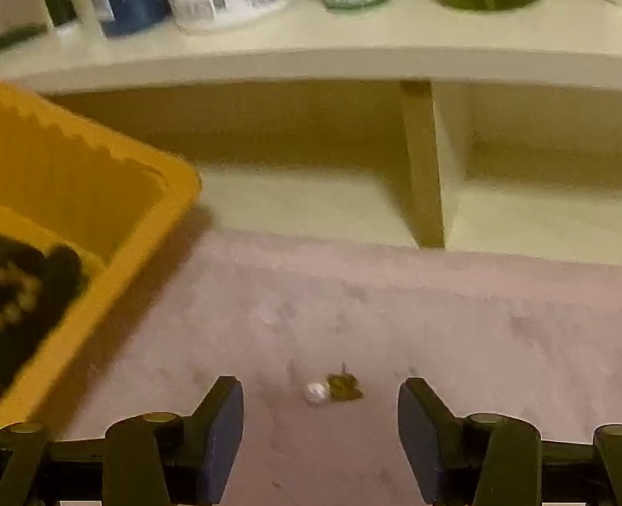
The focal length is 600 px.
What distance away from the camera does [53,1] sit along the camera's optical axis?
31.9 centimetres

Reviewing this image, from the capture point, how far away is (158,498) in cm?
6.9

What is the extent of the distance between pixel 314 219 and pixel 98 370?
0.13 metres

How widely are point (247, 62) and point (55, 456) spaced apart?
194mm

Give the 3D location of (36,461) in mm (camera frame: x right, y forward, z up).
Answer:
(-39, 76, -30)

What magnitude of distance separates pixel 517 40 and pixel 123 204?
194 mm

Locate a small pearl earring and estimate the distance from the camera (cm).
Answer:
(315, 393), 22.2 cm

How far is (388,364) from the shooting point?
227 millimetres

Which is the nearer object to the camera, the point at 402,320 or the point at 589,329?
the point at 589,329

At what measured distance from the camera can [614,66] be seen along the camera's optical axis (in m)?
0.18

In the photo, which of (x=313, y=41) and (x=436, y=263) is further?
(x=436, y=263)

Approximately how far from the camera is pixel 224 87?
1.211 feet

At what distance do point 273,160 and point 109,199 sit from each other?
0.11 metres

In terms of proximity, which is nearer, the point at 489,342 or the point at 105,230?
the point at 489,342

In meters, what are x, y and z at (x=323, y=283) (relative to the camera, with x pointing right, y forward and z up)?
(0.006, 0.267, -0.013)

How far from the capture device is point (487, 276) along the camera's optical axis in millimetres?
249

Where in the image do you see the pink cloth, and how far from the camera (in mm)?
[605,359], 204 mm

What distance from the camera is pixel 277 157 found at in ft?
1.19

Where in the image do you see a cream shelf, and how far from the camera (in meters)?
(402,51), 0.214 meters

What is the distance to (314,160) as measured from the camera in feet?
1.16
